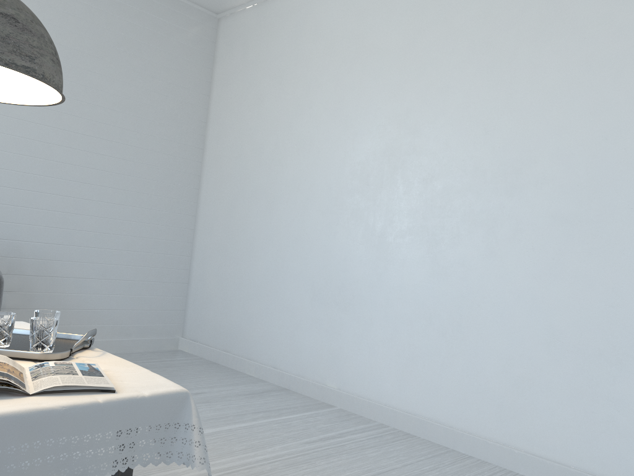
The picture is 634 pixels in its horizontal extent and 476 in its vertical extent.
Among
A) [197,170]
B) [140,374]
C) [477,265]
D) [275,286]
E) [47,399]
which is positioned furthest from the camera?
[197,170]

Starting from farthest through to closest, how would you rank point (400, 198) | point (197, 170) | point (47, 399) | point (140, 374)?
point (197, 170), point (400, 198), point (140, 374), point (47, 399)

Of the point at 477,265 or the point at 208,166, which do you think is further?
the point at 208,166

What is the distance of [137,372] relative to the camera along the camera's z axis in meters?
1.82

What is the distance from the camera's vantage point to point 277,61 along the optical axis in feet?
17.3

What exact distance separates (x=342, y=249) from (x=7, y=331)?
2872mm

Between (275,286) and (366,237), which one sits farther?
(275,286)

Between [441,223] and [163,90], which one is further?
[163,90]

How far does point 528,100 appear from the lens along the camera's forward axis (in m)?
3.49

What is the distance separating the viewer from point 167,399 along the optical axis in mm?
1583

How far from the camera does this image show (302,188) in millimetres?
4868

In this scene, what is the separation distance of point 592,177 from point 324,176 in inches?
85.4

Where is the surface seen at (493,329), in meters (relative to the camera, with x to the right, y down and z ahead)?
(1.13, 0.52, 3.51)

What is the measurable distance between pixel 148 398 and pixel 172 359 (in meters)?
4.06

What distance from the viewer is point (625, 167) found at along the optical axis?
3.06 metres

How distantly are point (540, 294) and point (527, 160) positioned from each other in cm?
84

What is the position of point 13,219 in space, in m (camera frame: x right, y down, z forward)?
(-2.61, -0.24, 4.73)

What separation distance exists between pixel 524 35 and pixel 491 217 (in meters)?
1.19

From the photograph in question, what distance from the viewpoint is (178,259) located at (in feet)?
19.4

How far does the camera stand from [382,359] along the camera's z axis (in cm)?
410

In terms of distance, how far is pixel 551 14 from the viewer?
343 centimetres

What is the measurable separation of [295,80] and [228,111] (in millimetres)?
1006

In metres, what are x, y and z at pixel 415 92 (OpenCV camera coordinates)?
(0.73, -1.17, 4.11)
